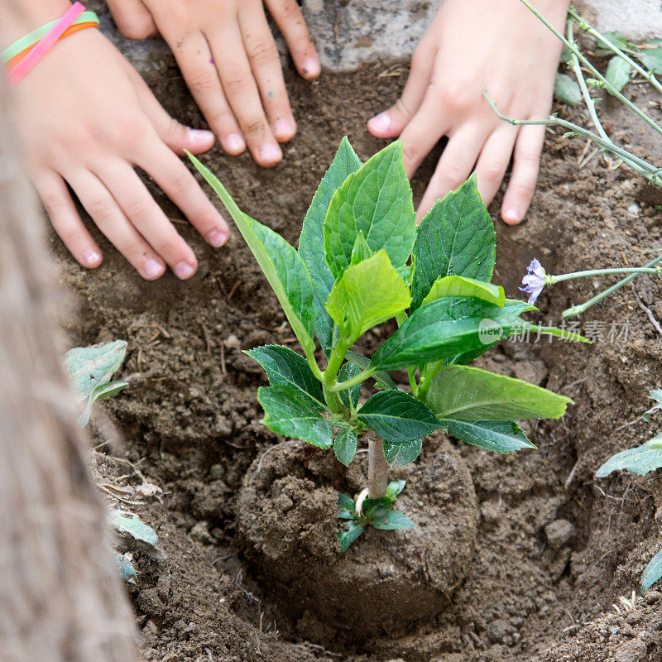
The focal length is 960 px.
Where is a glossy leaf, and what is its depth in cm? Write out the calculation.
Pixel: (490, 396)
Endpoints: (429, 391), (571, 403)
Apparent span = √((571 − 429)² + (403 − 391)²) = 143 px
Actual span ≈ 7.0 cm
Depth = focal length × actual span / apparent span = 960 × 7.0 / 143 = 47.0 cm
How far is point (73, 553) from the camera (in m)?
0.369
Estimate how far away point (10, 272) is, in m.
0.351
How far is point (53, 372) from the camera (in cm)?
36.1
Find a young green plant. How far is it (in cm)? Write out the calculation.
Pixel: (375, 290)
Endpoints: (342, 141), (411, 525)
Apparent span = √((411 − 342)² + (525 − 141)²) = 390 px
Actual span ≈ 20.0 cm
Depth = focal length × actual span / apparent span = 960 × 20.0 / 390 = 49.2 cm
